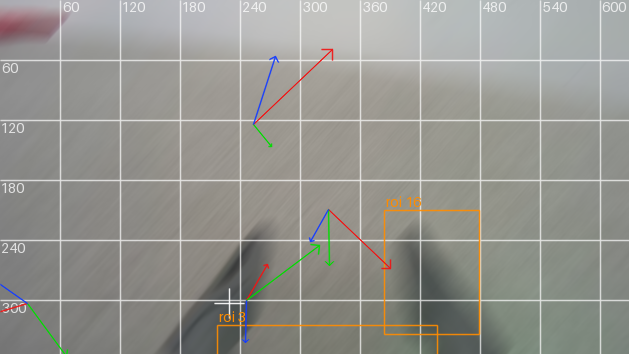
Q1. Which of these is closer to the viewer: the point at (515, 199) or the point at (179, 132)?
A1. point at (515, 199)

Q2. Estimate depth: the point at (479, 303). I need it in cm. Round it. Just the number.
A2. 10

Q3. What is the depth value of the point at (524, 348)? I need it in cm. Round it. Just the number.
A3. 9

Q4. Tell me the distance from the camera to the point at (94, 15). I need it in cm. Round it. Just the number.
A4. 54

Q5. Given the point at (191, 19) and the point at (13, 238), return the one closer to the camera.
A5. point at (13, 238)

